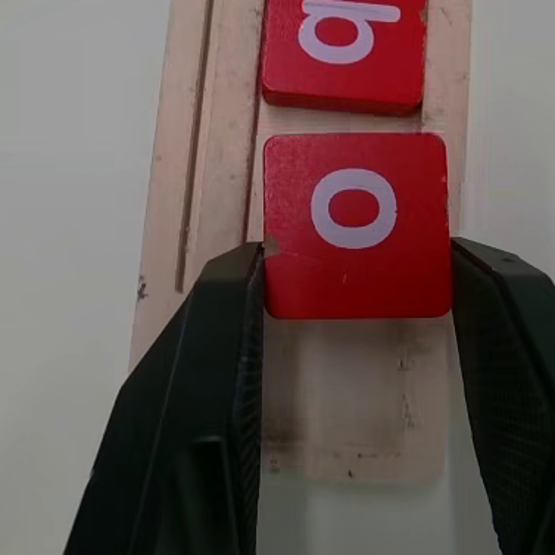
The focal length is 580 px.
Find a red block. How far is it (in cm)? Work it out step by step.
Position in the image: (356, 236)
Endpoints: (265, 227), (448, 224)
Span in the image = sqrt((448 - 265)^2 + (227 - 224)^2) = 183 px
True span ≈ 2.9 cm
Depth = focal length * true span / span in the image = 580 * 2.9 / 183 = 9.2 cm
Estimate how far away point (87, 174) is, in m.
0.11
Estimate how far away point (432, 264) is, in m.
0.09
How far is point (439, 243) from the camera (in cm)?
9.2
